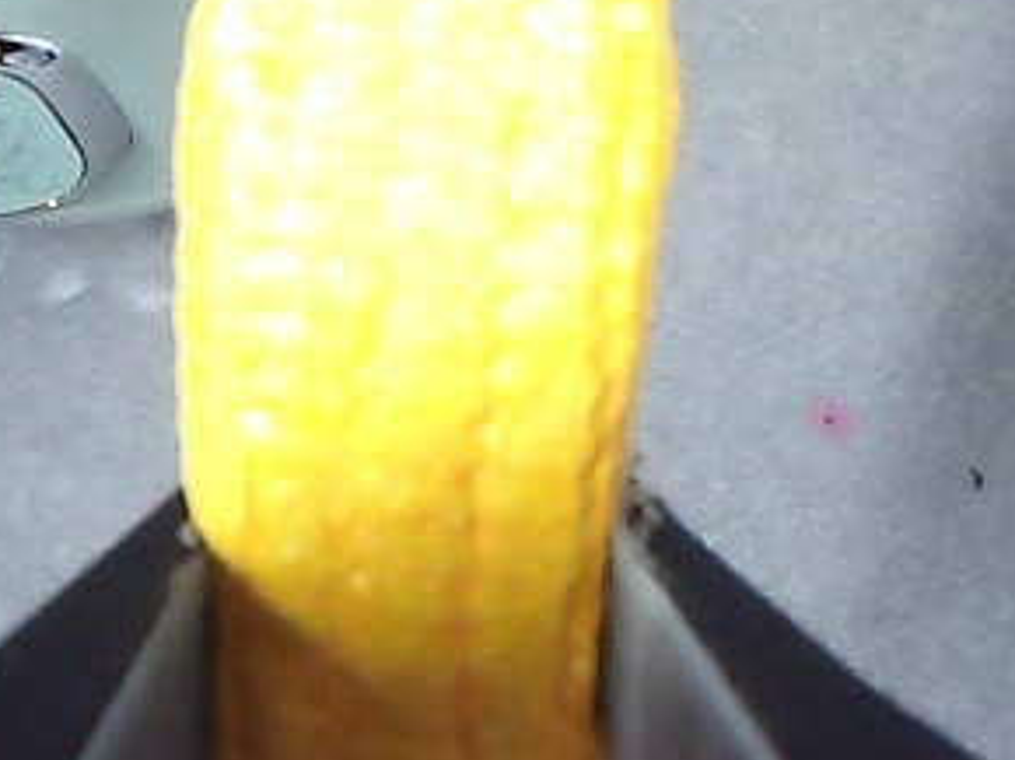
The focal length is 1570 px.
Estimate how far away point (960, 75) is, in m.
0.430
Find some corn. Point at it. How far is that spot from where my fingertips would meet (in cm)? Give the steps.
Where the fingertips would meet: at (439, 602), depth: about 12.3 cm
Corn: at (425, 78), depth: about 10.7 cm
Forward = object depth - fingertip depth = 10.7 - 12.3 = -1.6 cm
Right of the fingertips: about -0.1 cm
Down from the fingertips: about -3.9 cm
Total distance = sqrt(forward^2 + right^2 + down^2) = sqrt((-1.6)^2 + (-0.1)^2 + (-3.9)^2) = 4.2 cm
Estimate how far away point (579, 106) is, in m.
0.107
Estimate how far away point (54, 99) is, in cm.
33.8
